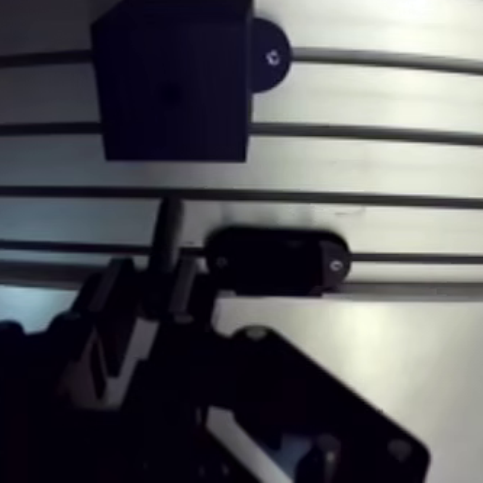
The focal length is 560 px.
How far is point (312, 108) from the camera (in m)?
0.338
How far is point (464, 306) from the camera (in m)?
0.413
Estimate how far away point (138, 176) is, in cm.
37.1
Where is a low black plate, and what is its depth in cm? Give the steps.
Pixel: (277, 260)
Edges: (277, 226), (277, 295)
Size in the image = 295 - 226 = 69 px
Real size ≈ 5.0 cm
Depth = focal length × real size / size in the image = 560 × 5.0 / 69 = 40.6 cm
